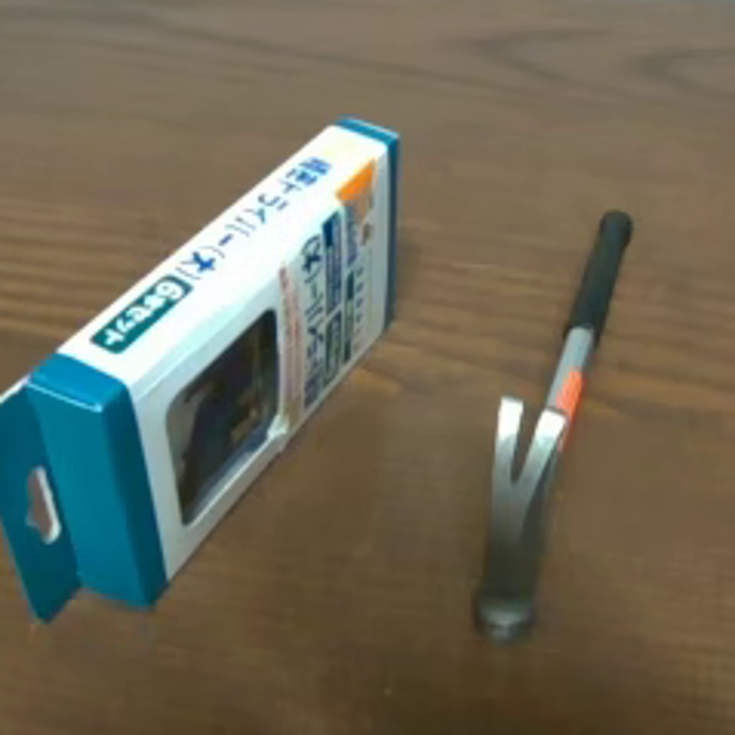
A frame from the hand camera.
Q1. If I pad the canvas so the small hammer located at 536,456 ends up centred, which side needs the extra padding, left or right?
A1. Right

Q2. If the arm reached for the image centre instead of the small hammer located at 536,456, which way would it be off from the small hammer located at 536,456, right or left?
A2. Left

